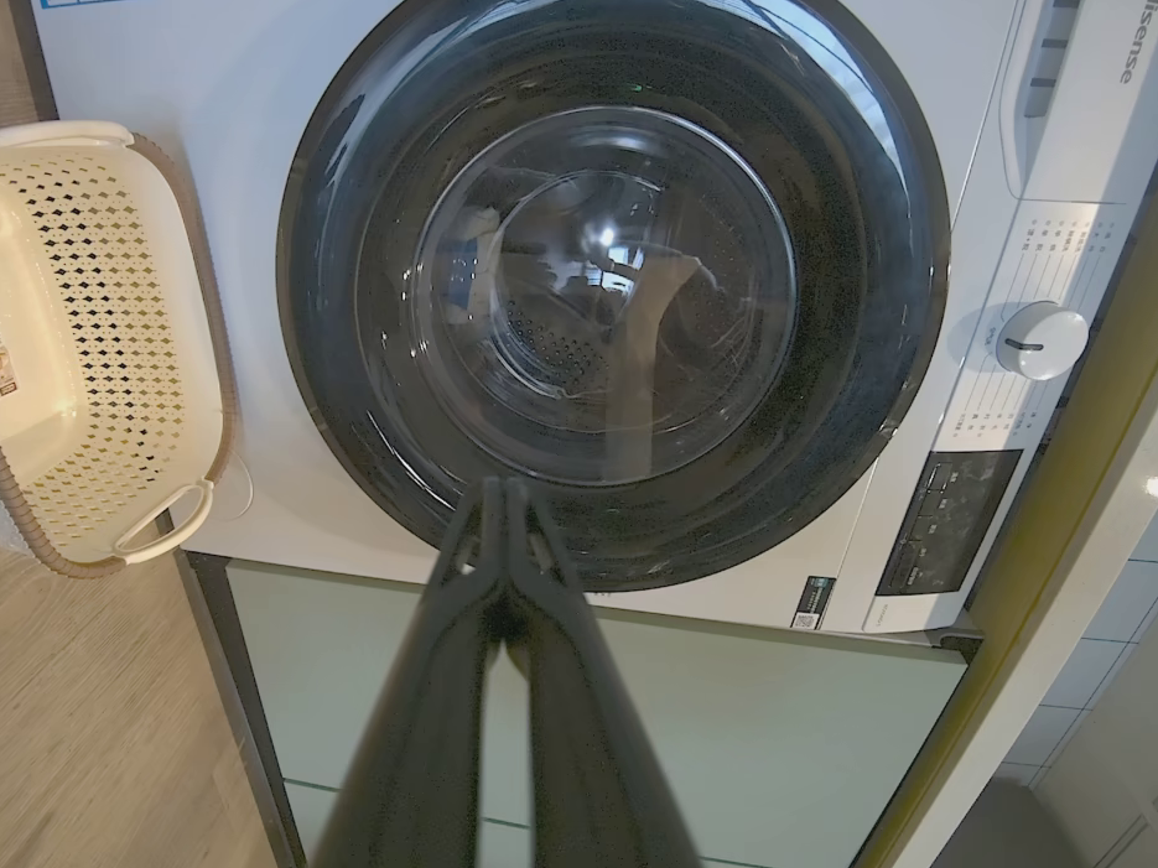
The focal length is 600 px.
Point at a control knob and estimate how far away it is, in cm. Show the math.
Location: (1040, 339)
Edge pixels: (1003, 324), (1078, 357)
Size in pixels = sqrt((1078 - 1003)^2 + (357 - 324)^2) = 82 px
Physical size: about 5.6 cm
Depth = focal length * physical size / size in pixels = 600 * 5.6 / 82 = 41.0 cm
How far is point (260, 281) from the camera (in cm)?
50.5
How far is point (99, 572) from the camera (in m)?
0.39
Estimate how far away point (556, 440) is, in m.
0.51
